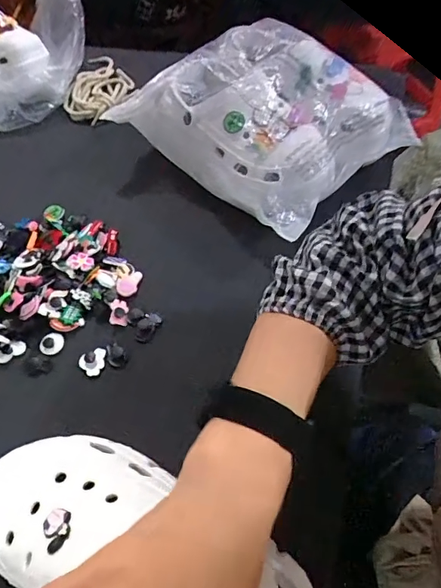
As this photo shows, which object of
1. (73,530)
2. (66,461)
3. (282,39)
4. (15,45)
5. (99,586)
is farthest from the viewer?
(15,45)

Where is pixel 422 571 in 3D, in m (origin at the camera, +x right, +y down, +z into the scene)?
(0.198, 0.272, 0.436)

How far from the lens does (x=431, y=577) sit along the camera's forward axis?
428 millimetres

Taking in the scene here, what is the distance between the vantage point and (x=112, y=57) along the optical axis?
2.536 feet

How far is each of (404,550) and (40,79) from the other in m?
0.770

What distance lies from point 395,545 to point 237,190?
1.356ft

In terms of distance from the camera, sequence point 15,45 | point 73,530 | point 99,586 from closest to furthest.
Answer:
point 99,586
point 73,530
point 15,45

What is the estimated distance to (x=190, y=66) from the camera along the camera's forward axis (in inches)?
21.33

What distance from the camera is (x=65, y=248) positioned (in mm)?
510

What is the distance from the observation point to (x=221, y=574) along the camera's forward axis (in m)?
0.208

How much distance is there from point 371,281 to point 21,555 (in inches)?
11.19

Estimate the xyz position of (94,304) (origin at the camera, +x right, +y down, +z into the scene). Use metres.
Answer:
(-0.136, 0.012, 0.477)

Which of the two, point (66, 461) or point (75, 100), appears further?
point (75, 100)

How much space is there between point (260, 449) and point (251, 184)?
1.064ft

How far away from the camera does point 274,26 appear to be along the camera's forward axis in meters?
0.573

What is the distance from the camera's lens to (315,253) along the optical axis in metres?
0.316

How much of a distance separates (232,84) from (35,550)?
0.489 meters

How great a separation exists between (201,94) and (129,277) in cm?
23.4

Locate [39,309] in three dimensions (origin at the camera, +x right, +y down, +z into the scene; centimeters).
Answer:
(-18.7, 1.6, 45.8)

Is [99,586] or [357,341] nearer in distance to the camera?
[99,586]

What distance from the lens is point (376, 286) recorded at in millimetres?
301

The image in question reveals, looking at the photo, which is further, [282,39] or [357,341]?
[282,39]

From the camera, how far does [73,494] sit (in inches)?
11.66
